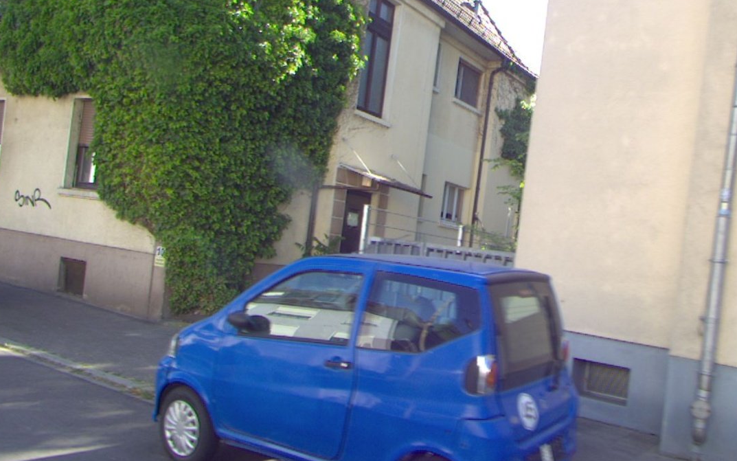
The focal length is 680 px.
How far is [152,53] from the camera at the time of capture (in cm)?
1037

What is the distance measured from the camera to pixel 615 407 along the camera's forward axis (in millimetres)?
6703

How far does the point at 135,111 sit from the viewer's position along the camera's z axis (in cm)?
1094

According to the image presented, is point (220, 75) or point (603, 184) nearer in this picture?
point (603, 184)

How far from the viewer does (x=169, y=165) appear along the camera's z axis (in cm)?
1072

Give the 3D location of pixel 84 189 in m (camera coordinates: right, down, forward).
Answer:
(-4.87, -0.65, 12.61)

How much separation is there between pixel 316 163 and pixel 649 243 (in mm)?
7828

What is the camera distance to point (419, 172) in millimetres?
15588

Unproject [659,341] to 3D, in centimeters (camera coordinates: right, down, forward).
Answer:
(296, 108, 652)

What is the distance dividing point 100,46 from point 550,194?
7139mm

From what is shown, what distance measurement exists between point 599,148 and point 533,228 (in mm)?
1112

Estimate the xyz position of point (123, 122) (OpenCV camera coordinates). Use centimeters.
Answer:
(-370, -158, 1111)

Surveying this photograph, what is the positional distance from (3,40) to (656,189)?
1150 cm

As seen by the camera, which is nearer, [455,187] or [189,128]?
[189,128]

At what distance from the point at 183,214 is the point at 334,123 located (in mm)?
3712

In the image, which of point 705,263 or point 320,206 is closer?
point 705,263

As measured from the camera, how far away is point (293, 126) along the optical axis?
1260 centimetres

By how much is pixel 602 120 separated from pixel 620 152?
1.40 feet

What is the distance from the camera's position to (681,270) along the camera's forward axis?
6.01 meters

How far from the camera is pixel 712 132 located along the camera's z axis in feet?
19.1

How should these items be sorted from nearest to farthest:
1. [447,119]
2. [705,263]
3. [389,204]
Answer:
1. [705,263]
2. [389,204]
3. [447,119]

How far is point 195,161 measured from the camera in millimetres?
11070

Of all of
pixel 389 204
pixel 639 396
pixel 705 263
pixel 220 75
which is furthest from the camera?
pixel 389 204
